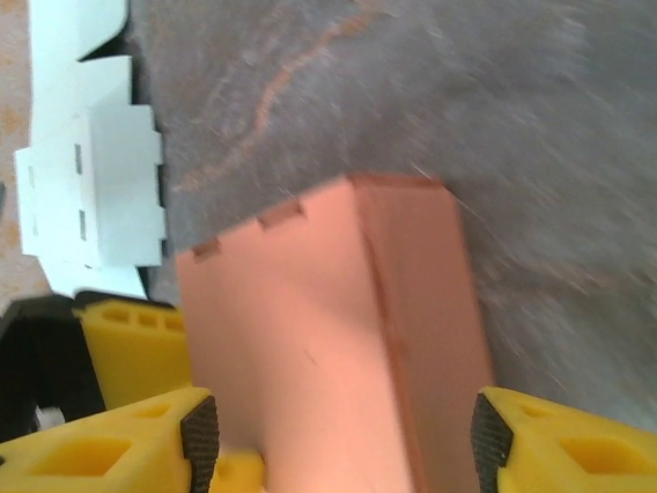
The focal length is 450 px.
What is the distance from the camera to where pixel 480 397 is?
0.088 metres

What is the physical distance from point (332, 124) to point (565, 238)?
0.300 feet

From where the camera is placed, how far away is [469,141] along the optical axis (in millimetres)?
125

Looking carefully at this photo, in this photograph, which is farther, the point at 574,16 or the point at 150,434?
the point at 574,16

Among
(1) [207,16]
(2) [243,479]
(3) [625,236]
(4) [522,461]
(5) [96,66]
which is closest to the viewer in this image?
(4) [522,461]

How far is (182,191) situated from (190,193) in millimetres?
10

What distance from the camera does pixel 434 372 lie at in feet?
0.351

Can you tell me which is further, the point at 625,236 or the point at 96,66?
the point at 96,66

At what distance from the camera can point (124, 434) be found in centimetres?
7.2

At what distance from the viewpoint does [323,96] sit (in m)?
0.168

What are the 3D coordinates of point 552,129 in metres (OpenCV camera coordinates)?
(0.055, -0.029, 0.108)

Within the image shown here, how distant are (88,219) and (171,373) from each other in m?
0.163

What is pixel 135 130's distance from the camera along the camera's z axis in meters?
0.274

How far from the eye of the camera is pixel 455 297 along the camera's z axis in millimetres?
119

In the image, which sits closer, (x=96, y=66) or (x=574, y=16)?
(x=574, y=16)

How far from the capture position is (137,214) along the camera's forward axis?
0.277 meters

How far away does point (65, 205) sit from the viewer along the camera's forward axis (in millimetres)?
339

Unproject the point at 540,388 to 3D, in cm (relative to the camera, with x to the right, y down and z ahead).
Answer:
(5.5, 3.7, 11.5)

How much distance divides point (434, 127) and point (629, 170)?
54 mm

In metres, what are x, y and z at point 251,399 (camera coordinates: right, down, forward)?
(-0.024, 0.048, 0.142)

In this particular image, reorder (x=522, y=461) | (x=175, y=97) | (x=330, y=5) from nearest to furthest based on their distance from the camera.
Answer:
(x=522, y=461)
(x=330, y=5)
(x=175, y=97)

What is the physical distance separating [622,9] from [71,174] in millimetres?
337

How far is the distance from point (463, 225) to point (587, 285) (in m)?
0.036
